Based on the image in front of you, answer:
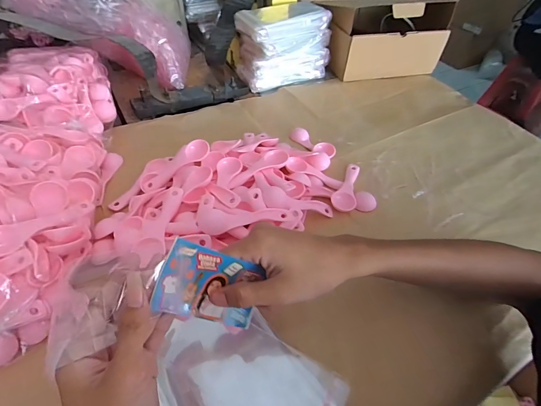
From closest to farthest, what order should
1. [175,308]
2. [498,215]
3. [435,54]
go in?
[175,308]
[498,215]
[435,54]

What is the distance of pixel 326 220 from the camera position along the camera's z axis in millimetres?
443

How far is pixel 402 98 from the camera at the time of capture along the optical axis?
661 mm

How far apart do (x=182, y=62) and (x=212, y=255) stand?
54.4cm

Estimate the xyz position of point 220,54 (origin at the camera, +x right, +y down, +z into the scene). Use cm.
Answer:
(-10.6, -31.0, 64.3)

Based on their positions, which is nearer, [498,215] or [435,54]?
[498,215]

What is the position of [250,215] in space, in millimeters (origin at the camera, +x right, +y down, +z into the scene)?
(-25, 16, 382)

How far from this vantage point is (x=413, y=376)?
1.155ft

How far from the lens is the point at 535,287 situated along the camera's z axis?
0.319 m

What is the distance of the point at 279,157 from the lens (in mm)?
448

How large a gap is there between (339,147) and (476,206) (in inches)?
9.25

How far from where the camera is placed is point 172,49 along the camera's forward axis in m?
0.637

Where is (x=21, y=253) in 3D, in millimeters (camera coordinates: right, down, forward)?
(-245, 49, 302)

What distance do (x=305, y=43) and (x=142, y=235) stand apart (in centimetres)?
54.8

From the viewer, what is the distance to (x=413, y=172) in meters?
0.520

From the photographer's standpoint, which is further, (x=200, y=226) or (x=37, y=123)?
(x=37, y=123)

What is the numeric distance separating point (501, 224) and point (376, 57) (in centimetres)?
48.3

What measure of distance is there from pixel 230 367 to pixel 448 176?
44.9cm

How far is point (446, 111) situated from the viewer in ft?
2.101

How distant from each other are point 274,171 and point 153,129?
286 mm

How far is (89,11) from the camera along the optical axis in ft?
1.855

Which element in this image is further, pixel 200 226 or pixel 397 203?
pixel 397 203

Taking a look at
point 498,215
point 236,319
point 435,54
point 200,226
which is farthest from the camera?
point 435,54
